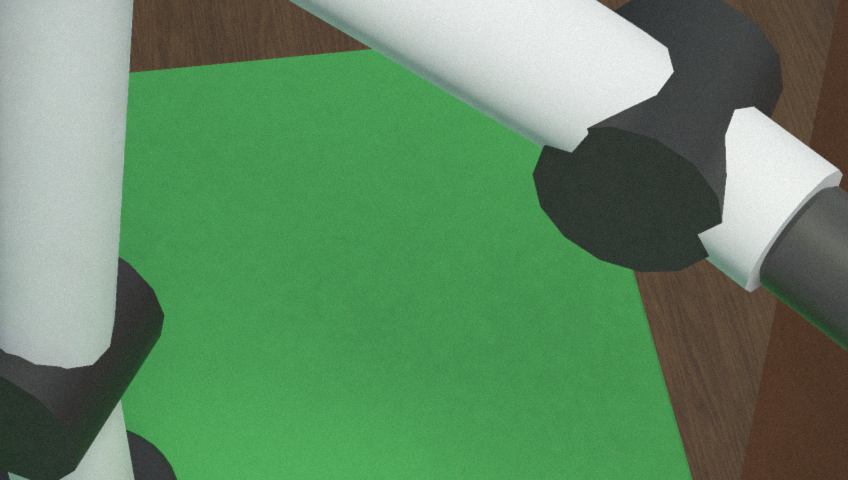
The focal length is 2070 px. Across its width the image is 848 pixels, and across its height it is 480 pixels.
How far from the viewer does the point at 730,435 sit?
2138 mm

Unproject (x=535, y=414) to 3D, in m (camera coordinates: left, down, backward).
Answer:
(-0.062, 0.097, -1.157)

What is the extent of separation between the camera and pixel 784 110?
8.050 feet

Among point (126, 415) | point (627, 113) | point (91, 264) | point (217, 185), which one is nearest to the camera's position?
point (627, 113)

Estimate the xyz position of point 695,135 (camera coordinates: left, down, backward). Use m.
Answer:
(-0.106, -0.041, -0.811)

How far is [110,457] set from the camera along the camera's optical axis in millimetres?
1019

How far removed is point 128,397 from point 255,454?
0.272 feet

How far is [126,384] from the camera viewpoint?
0.988 metres

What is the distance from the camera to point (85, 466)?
39.65 inches

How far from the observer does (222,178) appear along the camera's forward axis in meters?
1.276

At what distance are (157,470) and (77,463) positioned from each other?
0.131m

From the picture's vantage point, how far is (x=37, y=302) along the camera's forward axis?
89.9 centimetres

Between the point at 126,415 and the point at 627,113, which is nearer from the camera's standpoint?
the point at 627,113

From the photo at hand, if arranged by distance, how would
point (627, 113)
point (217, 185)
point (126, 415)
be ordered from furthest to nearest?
point (217, 185)
point (126, 415)
point (627, 113)

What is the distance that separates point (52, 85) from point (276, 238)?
45.9 cm

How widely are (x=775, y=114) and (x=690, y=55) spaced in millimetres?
1647

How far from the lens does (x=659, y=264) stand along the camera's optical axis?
2.797 ft

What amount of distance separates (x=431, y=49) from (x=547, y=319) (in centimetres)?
44.7

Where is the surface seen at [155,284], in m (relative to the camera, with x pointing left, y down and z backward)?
(0.158, 0.026, -1.219)

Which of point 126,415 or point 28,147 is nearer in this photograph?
point 28,147

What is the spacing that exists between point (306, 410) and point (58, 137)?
0.377 meters

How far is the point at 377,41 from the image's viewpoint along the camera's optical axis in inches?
30.58
